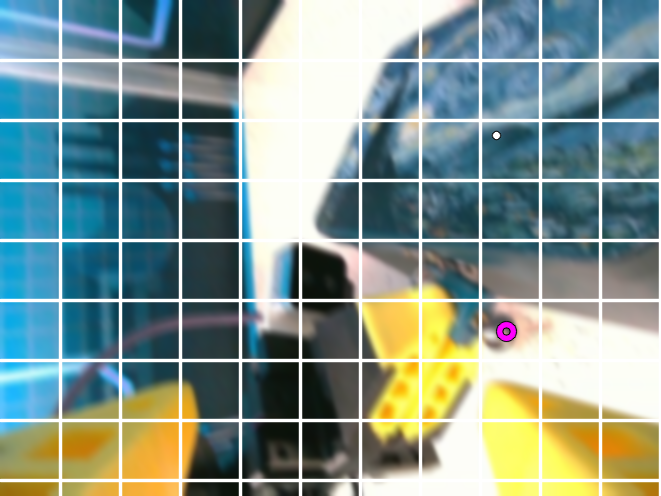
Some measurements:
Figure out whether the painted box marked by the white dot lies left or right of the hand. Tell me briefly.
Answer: Confirmed: right.
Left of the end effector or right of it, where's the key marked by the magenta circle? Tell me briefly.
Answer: Right for the key marked by the magenta circle.
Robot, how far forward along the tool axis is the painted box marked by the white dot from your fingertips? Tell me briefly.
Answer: Approx. 93 mm.
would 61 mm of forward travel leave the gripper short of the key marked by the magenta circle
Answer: Yes.
